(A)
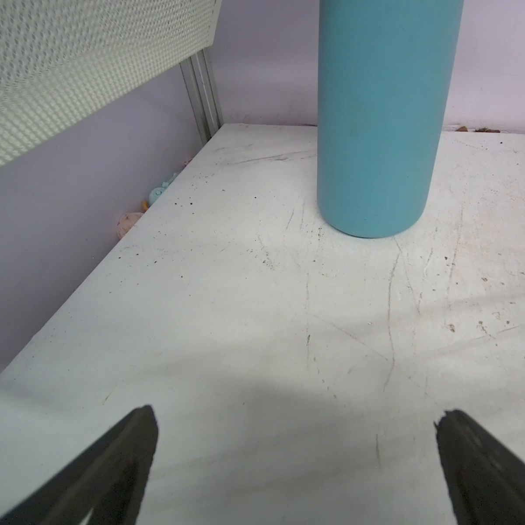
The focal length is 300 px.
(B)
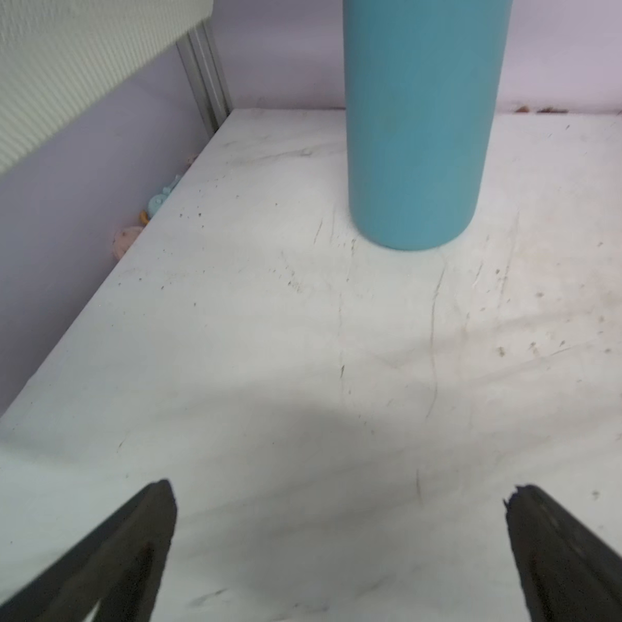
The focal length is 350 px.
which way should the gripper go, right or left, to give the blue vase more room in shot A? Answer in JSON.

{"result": "left"}

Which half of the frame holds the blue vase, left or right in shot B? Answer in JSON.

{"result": "right"}

